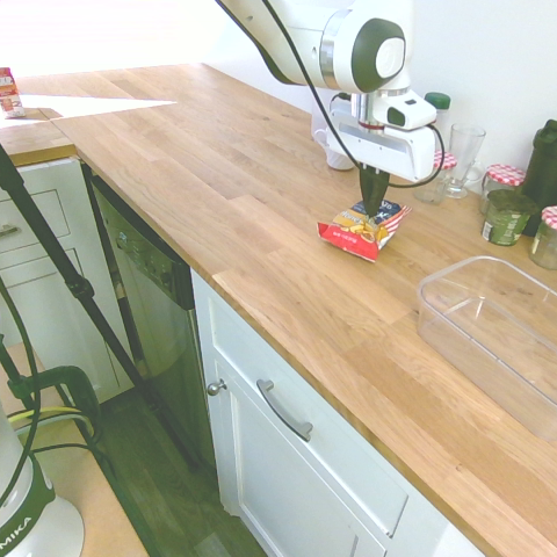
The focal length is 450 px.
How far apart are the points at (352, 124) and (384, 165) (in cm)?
8.8
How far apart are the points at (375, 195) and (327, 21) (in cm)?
28.4
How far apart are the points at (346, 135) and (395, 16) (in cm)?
20.4
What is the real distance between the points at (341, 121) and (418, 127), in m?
0.154
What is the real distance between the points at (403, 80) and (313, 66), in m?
0.143
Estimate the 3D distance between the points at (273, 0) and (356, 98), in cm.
17.5
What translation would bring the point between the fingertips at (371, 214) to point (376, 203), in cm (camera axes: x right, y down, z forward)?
0.6, -1.4, -2.9
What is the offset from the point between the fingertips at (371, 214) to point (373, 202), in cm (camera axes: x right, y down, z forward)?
0.0, -1.6, -2.9
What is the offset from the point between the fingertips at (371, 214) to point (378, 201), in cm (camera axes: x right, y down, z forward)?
1.0, -1.8, -2.8
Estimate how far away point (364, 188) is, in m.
0.766
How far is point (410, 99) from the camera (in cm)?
65.1
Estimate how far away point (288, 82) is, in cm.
62.7
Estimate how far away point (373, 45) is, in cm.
52.6
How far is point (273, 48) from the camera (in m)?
0.568
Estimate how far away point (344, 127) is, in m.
0.736
